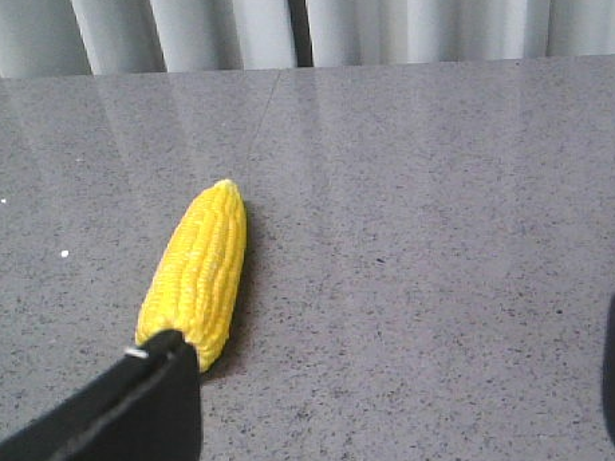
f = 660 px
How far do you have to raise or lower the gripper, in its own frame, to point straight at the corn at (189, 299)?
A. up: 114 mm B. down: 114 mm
B
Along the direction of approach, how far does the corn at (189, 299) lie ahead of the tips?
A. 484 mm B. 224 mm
B
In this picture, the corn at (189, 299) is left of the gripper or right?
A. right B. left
B
